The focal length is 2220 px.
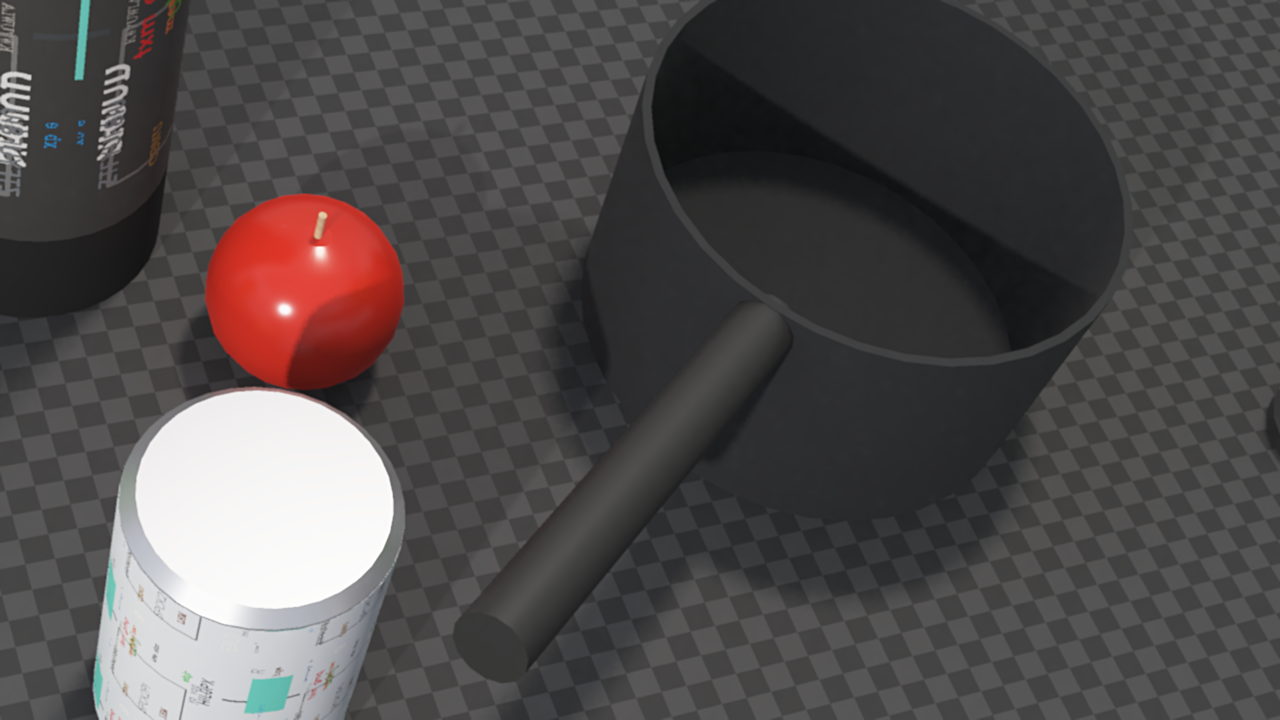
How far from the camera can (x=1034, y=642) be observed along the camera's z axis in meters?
0.745

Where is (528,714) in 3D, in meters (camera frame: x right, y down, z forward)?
(-0.034, 0.109, 0.680)

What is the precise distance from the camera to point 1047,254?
0.793 metres

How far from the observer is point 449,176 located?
0.800 meters

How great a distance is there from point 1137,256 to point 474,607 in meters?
0.403

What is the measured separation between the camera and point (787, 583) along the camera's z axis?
734mm

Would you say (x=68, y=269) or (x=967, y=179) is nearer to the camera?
(x=68, y=269)

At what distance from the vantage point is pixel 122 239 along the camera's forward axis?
0.710m

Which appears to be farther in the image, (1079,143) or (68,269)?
(1079,143)

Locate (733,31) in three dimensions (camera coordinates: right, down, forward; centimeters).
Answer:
(3.3, -11.5, 77.5)

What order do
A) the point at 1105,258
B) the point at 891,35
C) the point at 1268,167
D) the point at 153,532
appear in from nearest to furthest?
the point at 153,532 < the point at 1105,258 < the point at 891,35 < the point at 1268,167

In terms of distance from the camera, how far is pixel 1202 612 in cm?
77.1

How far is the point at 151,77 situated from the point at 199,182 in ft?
0.380

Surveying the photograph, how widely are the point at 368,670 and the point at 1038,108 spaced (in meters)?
0.309

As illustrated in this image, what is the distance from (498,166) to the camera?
2.653 ft

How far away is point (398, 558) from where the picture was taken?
701 mm

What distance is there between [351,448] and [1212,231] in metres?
0.433
